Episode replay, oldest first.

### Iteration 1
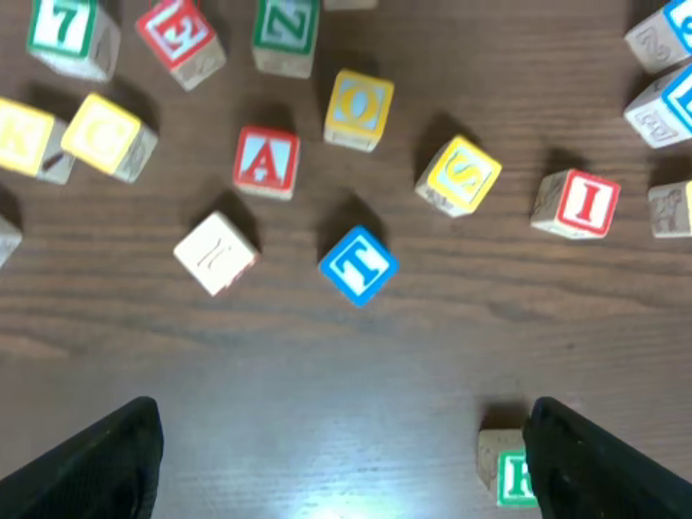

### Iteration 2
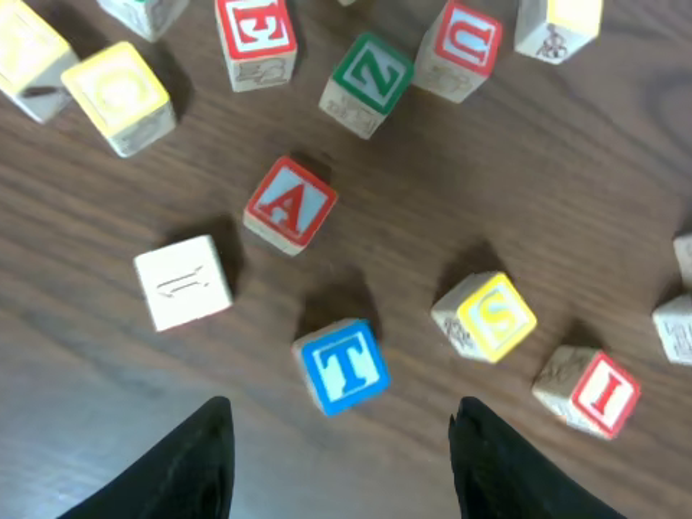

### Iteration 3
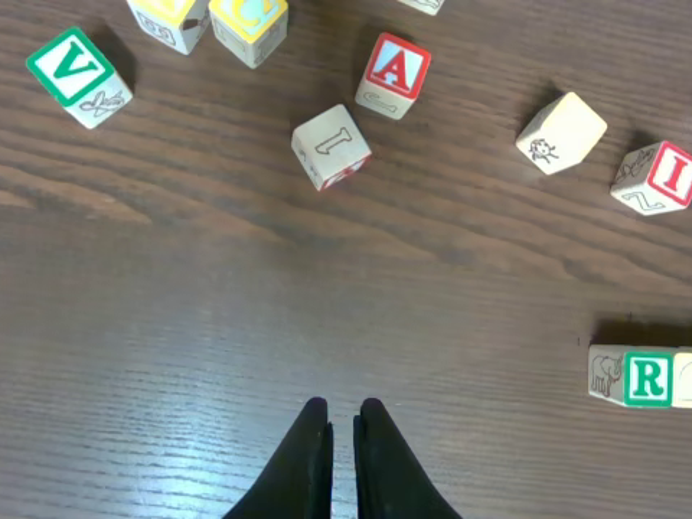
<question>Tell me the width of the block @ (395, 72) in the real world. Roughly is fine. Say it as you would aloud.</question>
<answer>Three centimetres</answer>
